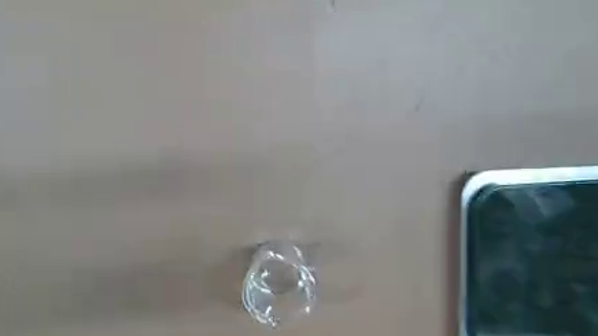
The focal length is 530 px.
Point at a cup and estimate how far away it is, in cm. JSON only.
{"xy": [279, 284], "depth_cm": 41.9}
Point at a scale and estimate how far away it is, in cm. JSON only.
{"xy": [560, 290], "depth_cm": 39.2}
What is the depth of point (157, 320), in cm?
42.8
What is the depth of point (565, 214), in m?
0.38
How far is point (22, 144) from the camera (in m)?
0.41
